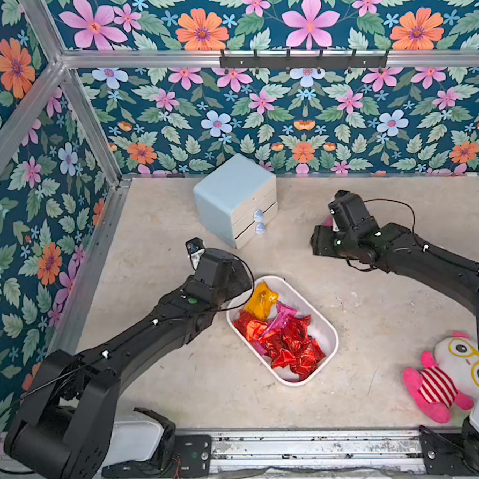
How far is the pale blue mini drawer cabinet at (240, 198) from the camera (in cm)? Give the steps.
Physical span ≈ 20.2 cm
Edge pixels: (213, 225), (268, 170)
Span in the image = √((268 − 213)² + (225 − 170)²) = 78 px
Focal length ≈ 390 px
Distance from the camera = focal length × physical span ÷ span in the image = 390 × 20.2 ÷ 78 = 101.0 cm
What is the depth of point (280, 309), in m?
0.890
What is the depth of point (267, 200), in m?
1.035
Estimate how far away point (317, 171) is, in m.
1.257
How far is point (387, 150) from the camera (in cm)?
119.4
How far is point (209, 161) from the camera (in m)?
1.226
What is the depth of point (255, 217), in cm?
102.0
